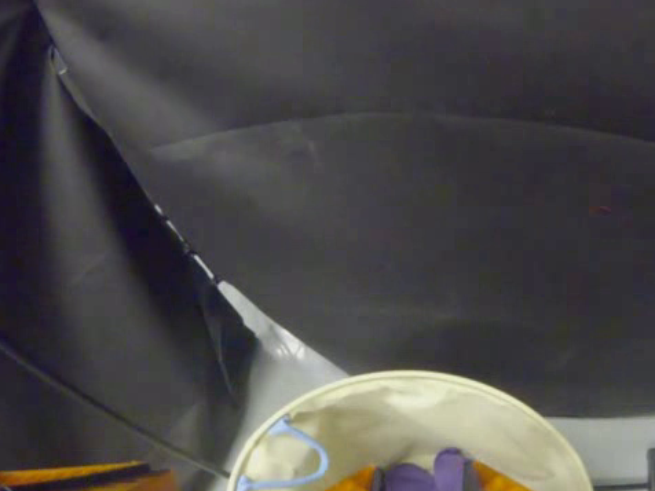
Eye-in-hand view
- the spot at pixel 143,96 vs the spot at pixel 352,21 farther: spot at pixel 143,96
- the spot at pixel 381,317 camera depth (cm): 69
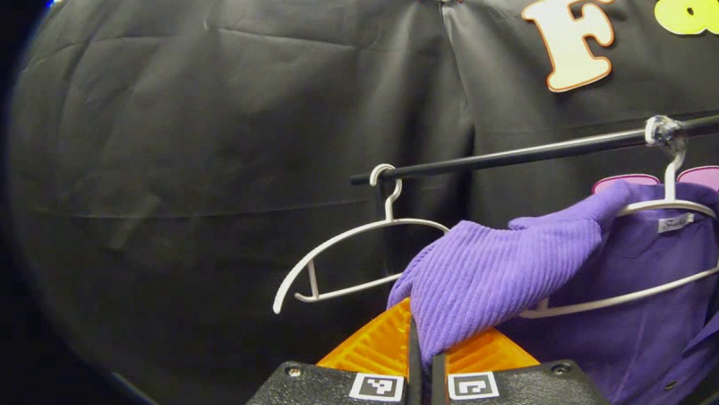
- the spot at pixel 425,228 vs the spot at pixel 329,163 farther: spot at pixel 425,228
- the spot at pixel 548,93 camera depth (cm): 51
